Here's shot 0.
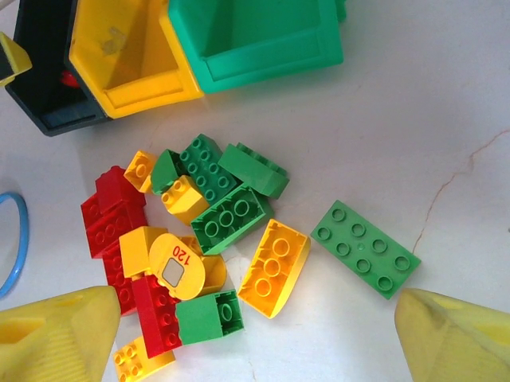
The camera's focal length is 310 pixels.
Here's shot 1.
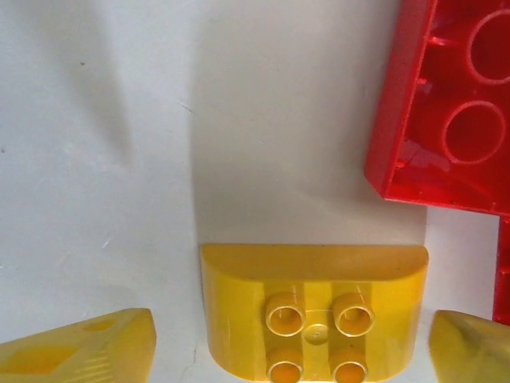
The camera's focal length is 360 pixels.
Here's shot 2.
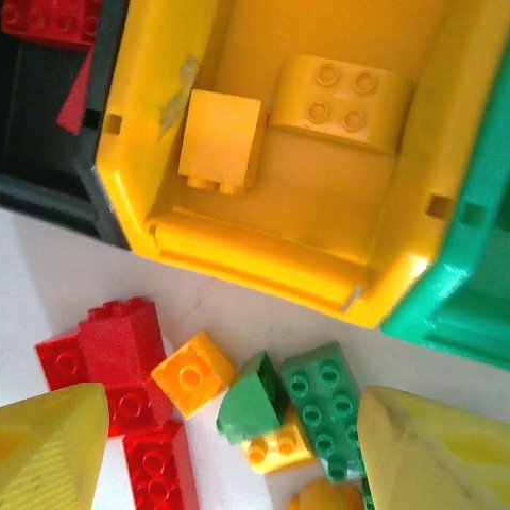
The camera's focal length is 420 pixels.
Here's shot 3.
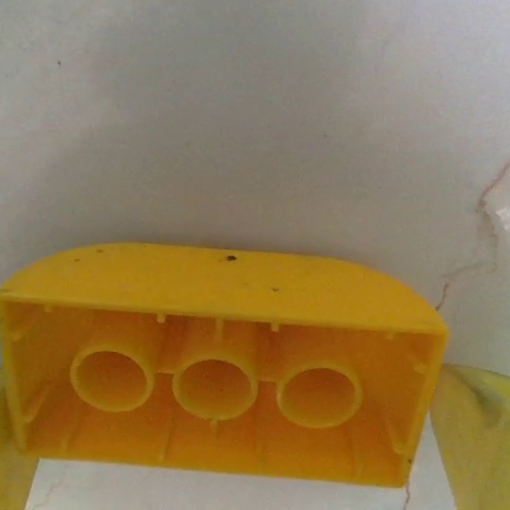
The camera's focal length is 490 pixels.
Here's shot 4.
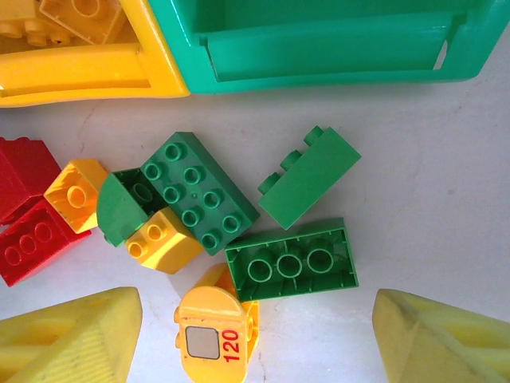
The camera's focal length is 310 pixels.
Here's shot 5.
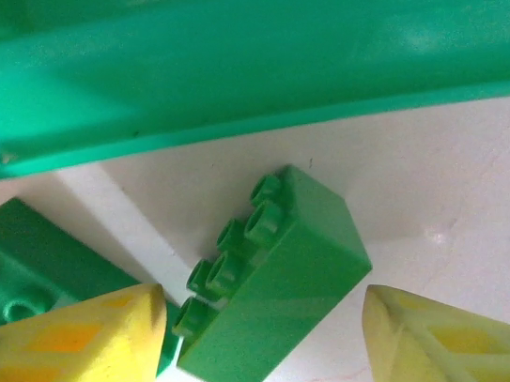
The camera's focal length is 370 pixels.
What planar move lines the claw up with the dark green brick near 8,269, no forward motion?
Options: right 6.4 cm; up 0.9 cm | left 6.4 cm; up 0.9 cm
left 6.4 cm; up 0.9 cm
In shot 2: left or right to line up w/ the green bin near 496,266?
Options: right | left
right
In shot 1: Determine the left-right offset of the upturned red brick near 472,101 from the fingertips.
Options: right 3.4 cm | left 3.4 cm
right 3.4 cm
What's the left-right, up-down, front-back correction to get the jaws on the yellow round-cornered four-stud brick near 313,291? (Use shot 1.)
right 0.5 cm; up 1.0 cm; forward 0.2 cm
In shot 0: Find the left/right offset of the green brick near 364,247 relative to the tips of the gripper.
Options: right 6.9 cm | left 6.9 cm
right 6.9 cm
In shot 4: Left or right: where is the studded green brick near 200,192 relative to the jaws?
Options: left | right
left
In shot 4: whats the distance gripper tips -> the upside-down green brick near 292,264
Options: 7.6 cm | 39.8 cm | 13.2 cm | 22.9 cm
7.6 cm
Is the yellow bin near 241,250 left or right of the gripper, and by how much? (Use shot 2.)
right 0.3 cm
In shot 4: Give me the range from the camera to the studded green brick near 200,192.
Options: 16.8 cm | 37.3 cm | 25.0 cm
16.8 cm
